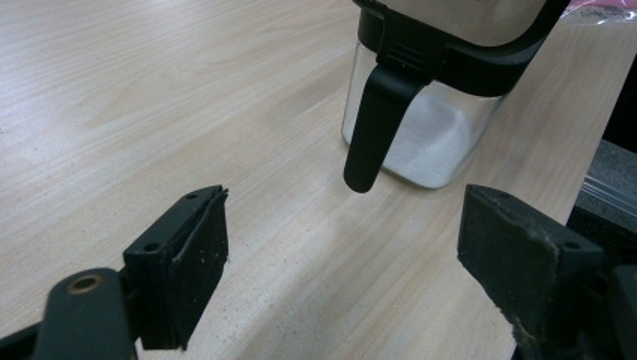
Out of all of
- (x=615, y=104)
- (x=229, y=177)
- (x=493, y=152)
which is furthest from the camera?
(x=615, y=104)

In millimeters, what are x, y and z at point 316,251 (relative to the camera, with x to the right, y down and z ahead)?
(-1, 33, 153)

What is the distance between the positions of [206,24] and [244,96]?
0.350 ft

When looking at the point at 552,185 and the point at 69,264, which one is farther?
the point at 552,185

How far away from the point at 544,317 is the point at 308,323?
8.9 cm

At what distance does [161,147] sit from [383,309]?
0.15 m

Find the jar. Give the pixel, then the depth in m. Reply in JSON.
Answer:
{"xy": [442, 113], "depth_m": 0.144}

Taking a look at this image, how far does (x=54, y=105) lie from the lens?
0.20m

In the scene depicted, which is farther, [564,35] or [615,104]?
[564,35]

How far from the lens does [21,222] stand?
0.488 feet

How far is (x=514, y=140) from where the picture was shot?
21.9 centimetres

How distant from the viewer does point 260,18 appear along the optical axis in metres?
0.29

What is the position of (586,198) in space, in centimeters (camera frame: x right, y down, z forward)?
(92.1, 6.3, 111.1)

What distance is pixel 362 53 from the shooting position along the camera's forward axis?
148mm

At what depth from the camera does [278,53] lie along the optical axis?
260mm

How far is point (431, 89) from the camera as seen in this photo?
13.7 cm

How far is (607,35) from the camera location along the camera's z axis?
34.2cm

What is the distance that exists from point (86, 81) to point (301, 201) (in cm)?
17.1
